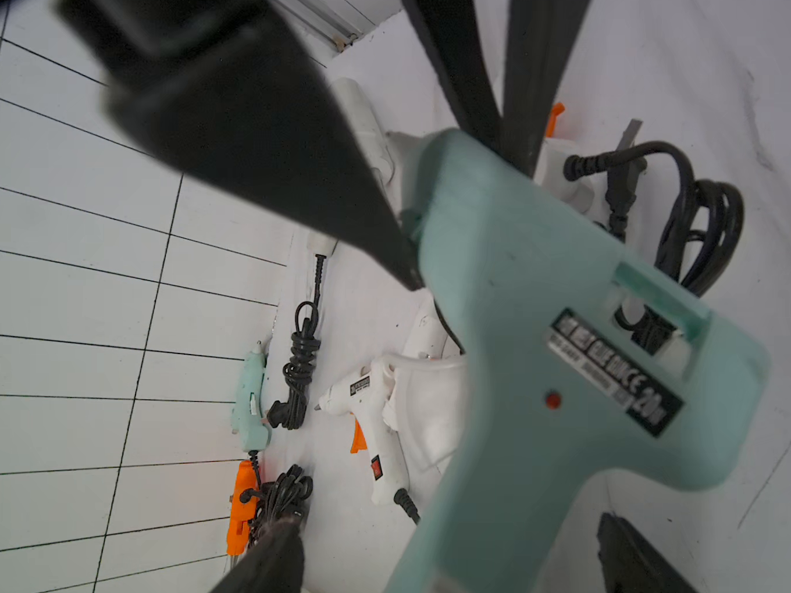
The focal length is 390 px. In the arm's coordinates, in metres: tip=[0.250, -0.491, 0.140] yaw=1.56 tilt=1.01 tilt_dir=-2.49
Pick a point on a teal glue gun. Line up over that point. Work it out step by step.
Teal glue gun: at (248, 424)
Spot straight below the gripper: (625, 480)
Offset right in the picture ≈ -0.419 m
Offset up in the picture ≈ 0.022 m
Picture right, in the arm's axes = (cos(yaw), sin(yaw)) = (cos(1.56), sin(1.56)) = (0.011, 1.000)
Picture up, in the arm's axes = (-sin(yaw), cos(yaw)) = (-1.000, 0.011)
Move = offset right × picture right + offset up × picture up = -0.419 × (0.011, 1.000) + 0.022 × (-1.000, 0.011) = (-0.027, -0.419) m
Target = tip + move = (0.250, -0.491) + (-0.027, -0.419) = (0.223, -0.910) m
Distance to move = √((-0.027)² + (-0.419)²) = 0.420 m
Lined up before the move (within 0.02 m)? 0.420 ≥ 0.02, so no
